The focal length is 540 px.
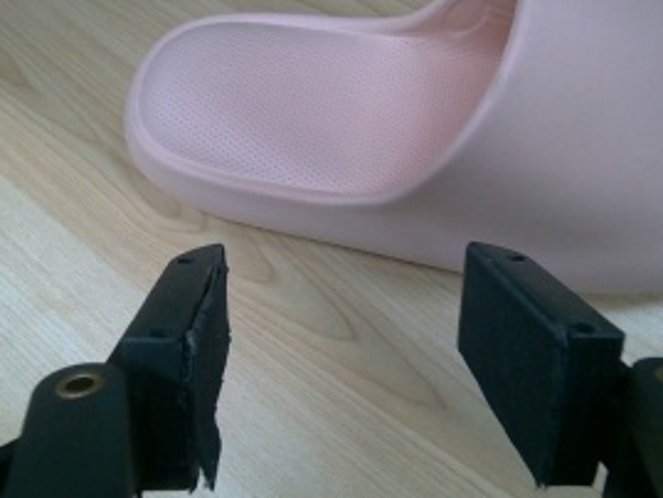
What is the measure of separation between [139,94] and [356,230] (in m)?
0.102

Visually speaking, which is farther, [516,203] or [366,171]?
[366,171]

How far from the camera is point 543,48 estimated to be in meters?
0.149

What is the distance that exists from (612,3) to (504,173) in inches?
2.27

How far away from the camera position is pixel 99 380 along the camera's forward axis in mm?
66

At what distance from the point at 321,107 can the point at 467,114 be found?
0.176ft

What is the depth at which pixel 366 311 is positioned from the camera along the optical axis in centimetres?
20.7

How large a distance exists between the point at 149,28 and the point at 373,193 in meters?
0.148

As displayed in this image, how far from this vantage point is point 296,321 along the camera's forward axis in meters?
0.207

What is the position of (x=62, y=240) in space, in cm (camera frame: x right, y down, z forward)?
(-11.4, -0.4, 22.0)

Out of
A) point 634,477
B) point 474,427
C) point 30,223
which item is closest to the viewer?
point 634,477

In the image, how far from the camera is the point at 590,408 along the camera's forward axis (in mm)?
75

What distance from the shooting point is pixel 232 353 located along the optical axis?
0.204m

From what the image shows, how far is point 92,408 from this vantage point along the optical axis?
0.062 meters

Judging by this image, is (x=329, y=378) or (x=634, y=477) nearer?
(x=634, y=477)

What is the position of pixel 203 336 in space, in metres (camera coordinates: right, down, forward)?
(-0.019, 0.013, 0.079)

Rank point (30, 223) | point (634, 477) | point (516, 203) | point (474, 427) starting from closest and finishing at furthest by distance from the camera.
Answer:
point (634, 477), point (516, 203), point (474, 427), point (30, 223)

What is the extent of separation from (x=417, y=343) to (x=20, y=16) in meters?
0.248

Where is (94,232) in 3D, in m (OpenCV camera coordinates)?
(-0.100, -0.007, 0.221)

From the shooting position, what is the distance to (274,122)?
20.2 centimetres

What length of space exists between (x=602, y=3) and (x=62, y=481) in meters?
0.174

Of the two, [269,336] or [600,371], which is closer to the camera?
[600,371]

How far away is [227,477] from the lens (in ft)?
0.624
